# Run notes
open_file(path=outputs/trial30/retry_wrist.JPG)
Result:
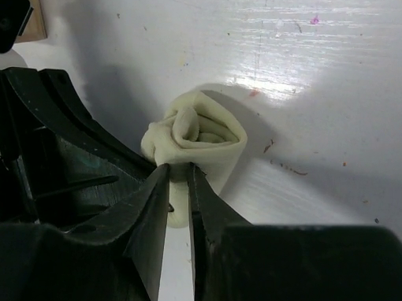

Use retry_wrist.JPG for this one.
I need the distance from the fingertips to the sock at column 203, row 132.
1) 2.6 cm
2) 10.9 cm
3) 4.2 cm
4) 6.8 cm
1
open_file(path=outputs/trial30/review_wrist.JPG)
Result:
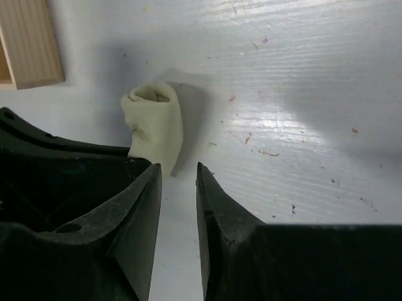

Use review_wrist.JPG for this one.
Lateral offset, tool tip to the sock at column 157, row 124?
left 1.6 cm
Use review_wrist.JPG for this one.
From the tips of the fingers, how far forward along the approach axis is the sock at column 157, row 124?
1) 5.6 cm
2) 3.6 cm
1
